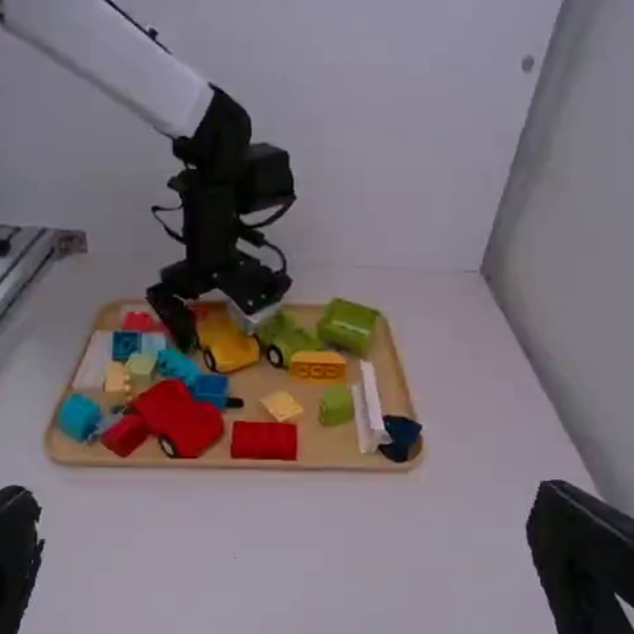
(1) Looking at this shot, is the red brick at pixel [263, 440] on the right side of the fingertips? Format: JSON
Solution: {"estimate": false}
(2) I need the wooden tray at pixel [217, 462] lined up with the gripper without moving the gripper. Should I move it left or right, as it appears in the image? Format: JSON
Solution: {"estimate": "right"}
